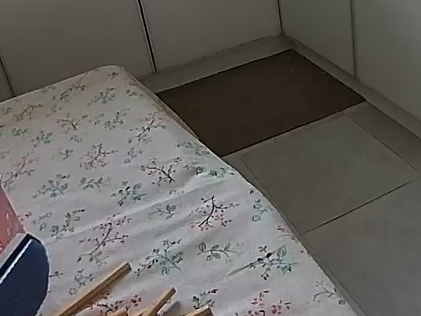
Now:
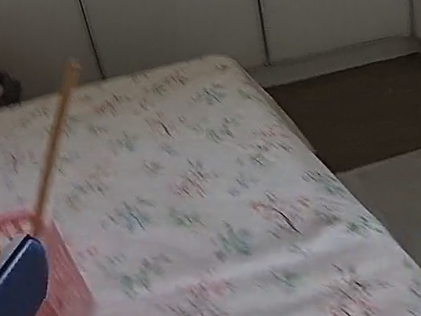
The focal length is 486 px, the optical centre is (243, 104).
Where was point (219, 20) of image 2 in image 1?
[111, 38]
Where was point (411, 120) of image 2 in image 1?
[284, 107]
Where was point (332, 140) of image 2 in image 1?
[216, 131]
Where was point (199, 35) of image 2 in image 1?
[94, 52]
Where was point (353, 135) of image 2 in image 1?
[235, 125]
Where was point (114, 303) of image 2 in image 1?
[49, 245]
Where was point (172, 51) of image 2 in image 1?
[73, 68]
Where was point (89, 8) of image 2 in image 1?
out of view
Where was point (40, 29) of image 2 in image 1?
out of view
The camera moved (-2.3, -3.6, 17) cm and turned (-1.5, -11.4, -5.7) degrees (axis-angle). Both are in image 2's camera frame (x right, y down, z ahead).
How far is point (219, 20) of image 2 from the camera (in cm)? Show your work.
In image 1: (111, 38)
Lens distortion: too large to triangulate
Estimated depth ~ 111.4 cm
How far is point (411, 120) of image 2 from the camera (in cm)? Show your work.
In image 1: (284, 107)
Lens distortion: too large to triangulate
Estimated depth ~ 104.9 cm
